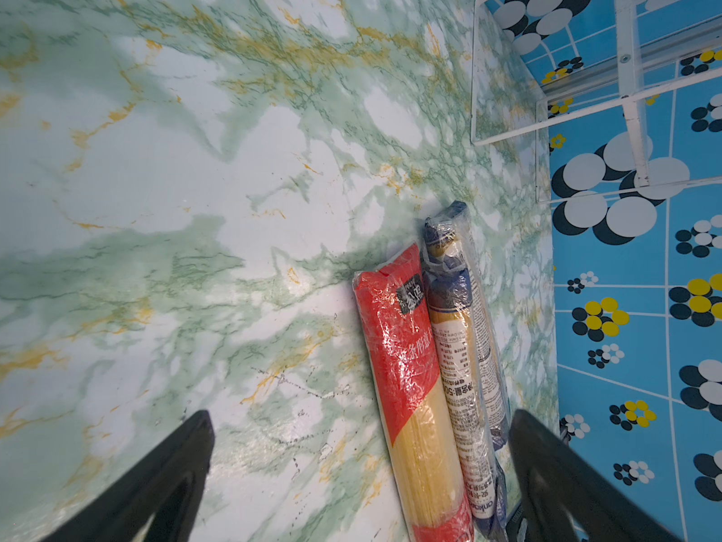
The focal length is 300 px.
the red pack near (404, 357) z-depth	237 millimetres.
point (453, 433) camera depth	294 millimetres.
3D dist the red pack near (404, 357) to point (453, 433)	112 millimetres.
